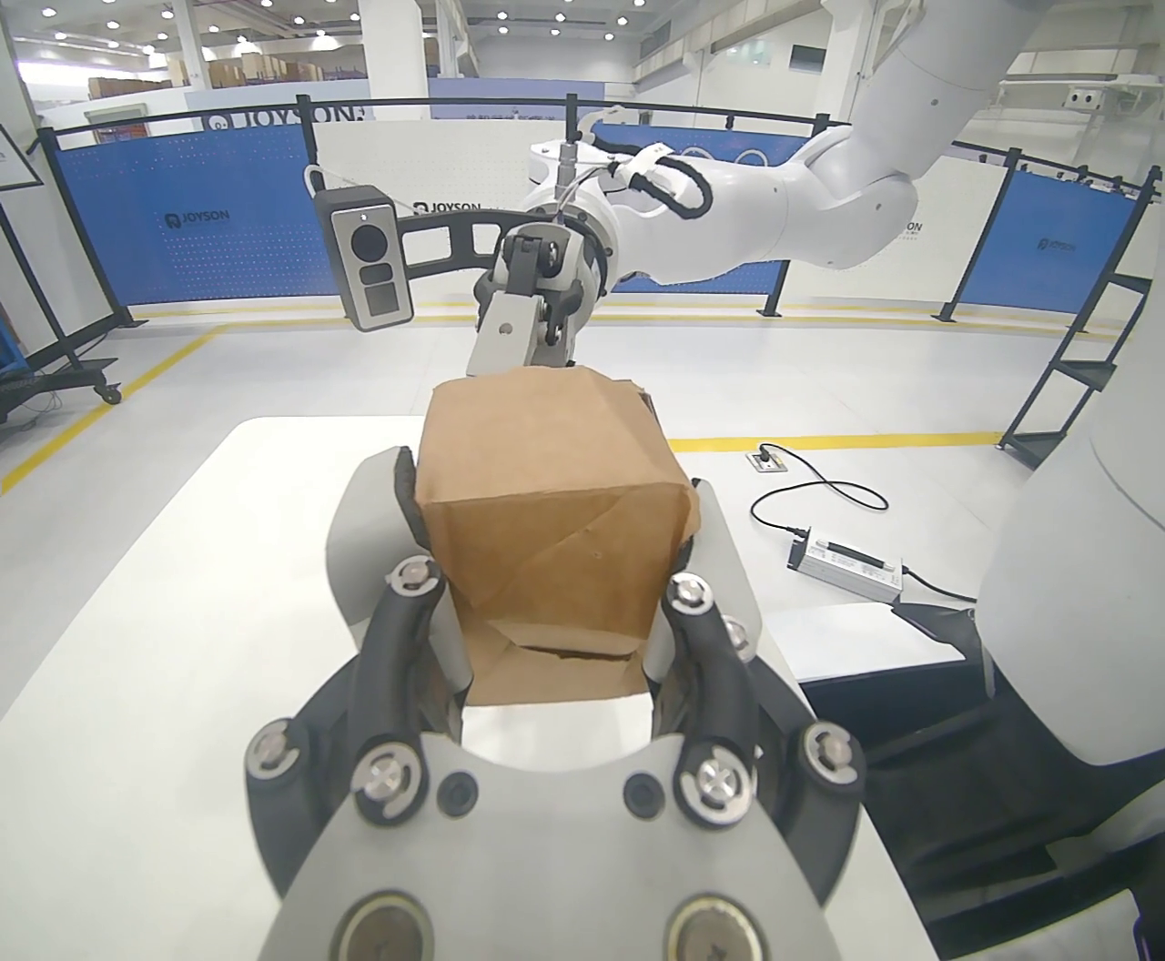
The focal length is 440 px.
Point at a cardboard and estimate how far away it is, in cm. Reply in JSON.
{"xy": [556, 501], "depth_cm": 9.8}
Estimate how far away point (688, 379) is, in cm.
221.2
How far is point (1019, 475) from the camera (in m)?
1.583
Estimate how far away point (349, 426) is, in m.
0.606
